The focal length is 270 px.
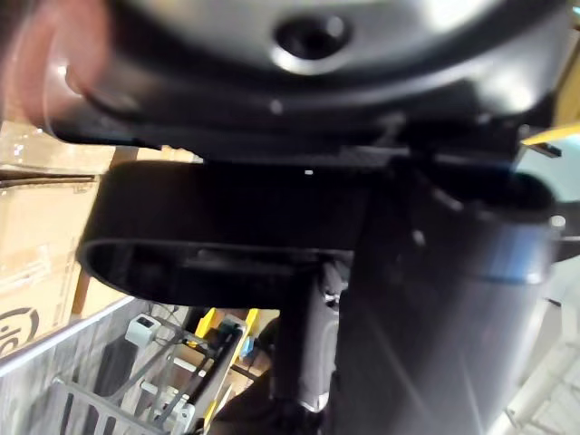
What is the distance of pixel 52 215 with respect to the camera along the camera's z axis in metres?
0.35

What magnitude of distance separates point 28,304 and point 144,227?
1.551ft

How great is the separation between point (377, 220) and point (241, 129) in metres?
0.04

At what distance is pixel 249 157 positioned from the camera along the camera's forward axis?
8.7cm

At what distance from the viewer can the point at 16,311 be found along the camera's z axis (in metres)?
0.38

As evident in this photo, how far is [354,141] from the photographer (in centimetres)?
6.1

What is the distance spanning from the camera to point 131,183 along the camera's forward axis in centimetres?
10.0

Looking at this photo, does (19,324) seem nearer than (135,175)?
No

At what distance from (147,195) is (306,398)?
9.6 centimetres

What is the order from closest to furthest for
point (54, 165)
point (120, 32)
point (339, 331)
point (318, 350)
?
point (120, 32), point (339, 331), point (318, 350), point (54, 165)

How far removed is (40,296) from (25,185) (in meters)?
0.20

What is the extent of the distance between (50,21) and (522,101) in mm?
157

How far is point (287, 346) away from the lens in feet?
0.38

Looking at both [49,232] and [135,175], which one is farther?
[49,232]

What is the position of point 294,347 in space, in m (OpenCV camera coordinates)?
(-0.003, 0.049, 0.116)

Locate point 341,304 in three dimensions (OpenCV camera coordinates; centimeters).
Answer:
(1.2, 2.3, 8.6)

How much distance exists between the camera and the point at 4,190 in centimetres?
28.6

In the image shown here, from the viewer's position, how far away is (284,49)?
4.7cm

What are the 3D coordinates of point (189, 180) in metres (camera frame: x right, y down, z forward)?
(-0.042, -0.019, 0.100)

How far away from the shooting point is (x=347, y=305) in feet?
0.24

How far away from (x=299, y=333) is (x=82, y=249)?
0.298ft

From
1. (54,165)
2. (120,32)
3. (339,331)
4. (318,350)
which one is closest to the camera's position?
(120,32)

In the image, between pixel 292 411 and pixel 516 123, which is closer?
pixel 516 123
